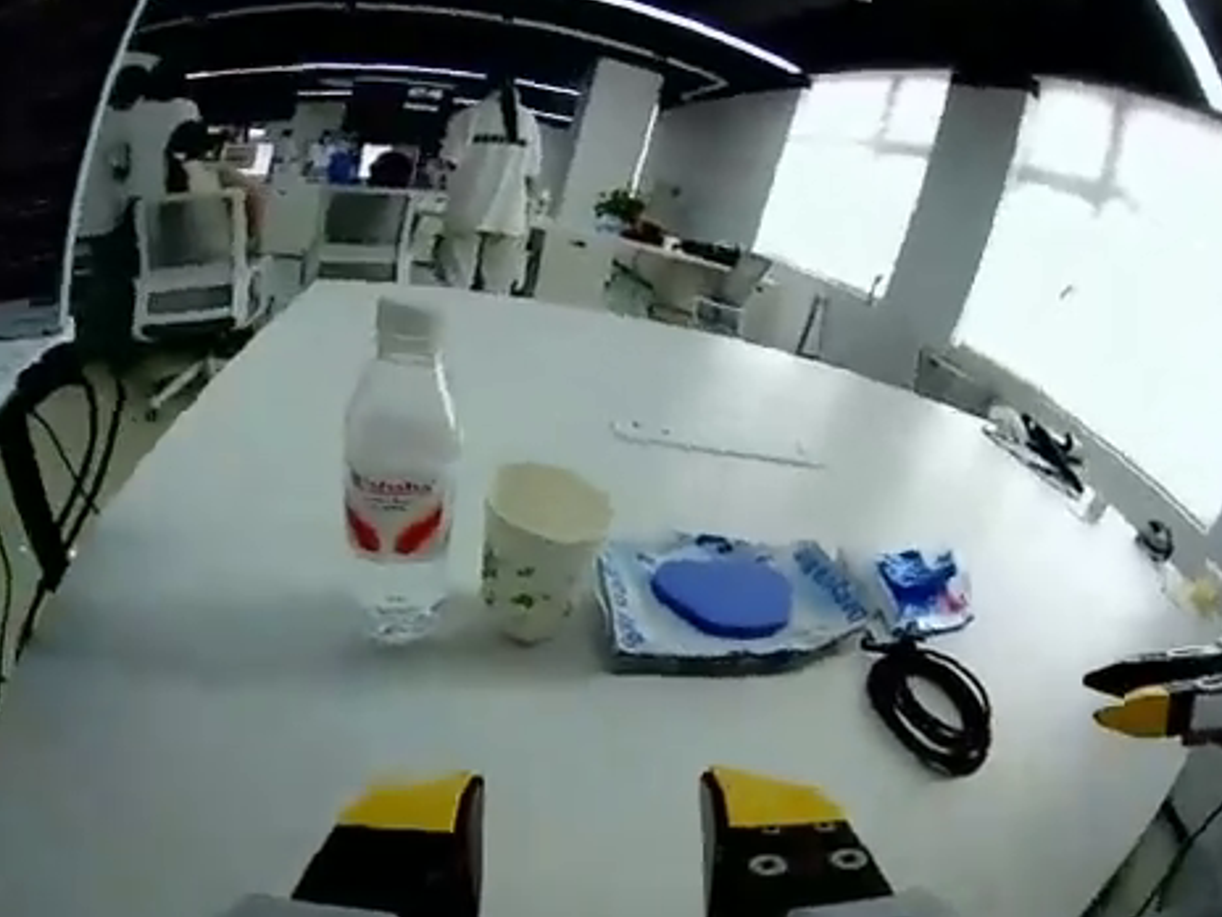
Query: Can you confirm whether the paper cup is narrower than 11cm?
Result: yes
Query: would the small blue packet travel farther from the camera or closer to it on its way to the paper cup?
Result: closer
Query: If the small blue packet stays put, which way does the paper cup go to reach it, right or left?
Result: right
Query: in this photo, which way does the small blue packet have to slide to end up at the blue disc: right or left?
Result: left
